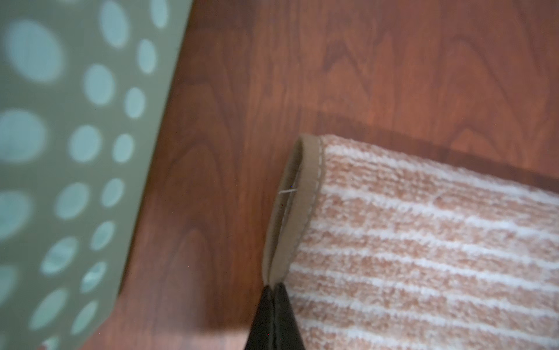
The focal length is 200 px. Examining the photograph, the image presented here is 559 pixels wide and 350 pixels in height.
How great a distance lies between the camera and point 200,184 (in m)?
0.092

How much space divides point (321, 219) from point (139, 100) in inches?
3.18

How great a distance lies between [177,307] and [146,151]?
0.072 meters

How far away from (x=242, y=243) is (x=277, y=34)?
9.3 cm

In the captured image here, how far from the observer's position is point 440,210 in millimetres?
89

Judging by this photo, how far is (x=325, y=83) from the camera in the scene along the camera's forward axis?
0.304 ft

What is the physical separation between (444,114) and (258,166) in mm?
95

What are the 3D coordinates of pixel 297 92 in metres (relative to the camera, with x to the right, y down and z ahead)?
(0.010, -0.038, 0.092)

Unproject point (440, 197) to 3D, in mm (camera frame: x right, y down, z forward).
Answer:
(74, 8, 88)

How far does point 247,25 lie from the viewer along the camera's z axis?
0.088 metres

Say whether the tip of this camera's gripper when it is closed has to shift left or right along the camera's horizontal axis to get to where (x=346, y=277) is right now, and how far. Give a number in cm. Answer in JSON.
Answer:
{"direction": "right", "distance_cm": 3.2}

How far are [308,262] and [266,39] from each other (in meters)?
0.096

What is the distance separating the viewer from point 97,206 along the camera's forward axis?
0.210ft

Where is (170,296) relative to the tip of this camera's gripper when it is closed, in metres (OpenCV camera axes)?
(-0.052, 0.003, 0.001)

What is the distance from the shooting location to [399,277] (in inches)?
3.58

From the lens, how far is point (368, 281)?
3.52 inches

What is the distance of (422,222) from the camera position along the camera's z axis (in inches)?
3.49

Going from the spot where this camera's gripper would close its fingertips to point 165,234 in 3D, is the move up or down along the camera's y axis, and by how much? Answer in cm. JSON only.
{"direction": "up", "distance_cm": 2.6}

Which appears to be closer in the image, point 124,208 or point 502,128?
point 124,208

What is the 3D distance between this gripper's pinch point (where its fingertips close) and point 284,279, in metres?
0.013

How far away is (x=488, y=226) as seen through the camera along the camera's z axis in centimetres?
9.2

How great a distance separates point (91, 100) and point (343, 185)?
3.41 inches

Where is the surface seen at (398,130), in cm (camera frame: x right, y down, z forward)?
(6.1, -2.2, 9.7)
